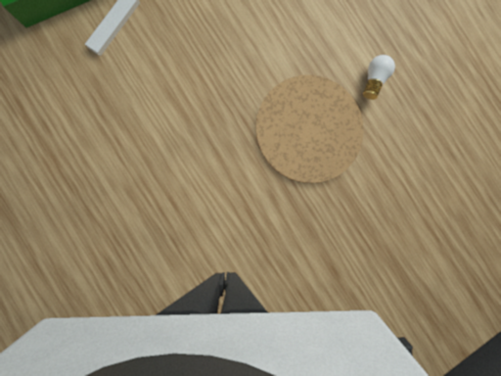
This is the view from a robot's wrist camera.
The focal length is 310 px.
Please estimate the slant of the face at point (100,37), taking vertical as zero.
89 deg
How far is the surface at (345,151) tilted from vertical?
90 deg
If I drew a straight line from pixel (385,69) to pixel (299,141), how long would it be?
10 cm
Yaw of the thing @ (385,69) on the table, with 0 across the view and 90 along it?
67 deg
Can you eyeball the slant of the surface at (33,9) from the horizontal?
90 deg
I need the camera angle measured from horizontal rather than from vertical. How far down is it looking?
84 deg
